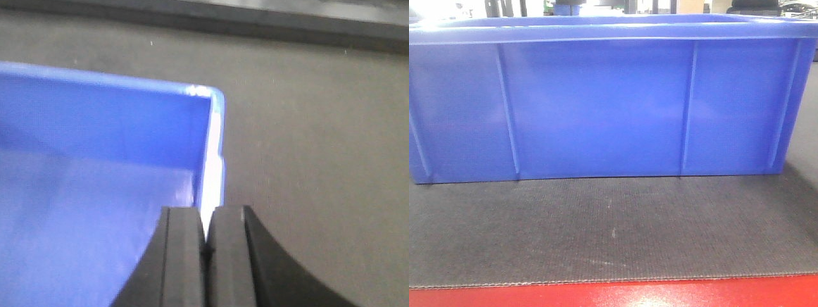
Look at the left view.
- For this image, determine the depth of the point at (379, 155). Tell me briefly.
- 649 millimeters.
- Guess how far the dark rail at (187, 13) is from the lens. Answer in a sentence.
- It's about 834 millimeters away.
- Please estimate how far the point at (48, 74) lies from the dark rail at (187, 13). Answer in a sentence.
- My estimate is 492 millimeters.
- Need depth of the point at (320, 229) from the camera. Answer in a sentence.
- It's roughly 537 millimeters from the lens.
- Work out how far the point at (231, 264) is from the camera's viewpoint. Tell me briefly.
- Roughly 90 millimeters from the viewpoint.
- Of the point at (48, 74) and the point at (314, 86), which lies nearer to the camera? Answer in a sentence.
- Pretty sure it's the point at (48, 74).
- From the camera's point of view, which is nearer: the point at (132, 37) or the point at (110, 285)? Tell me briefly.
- the point at (110, 285)
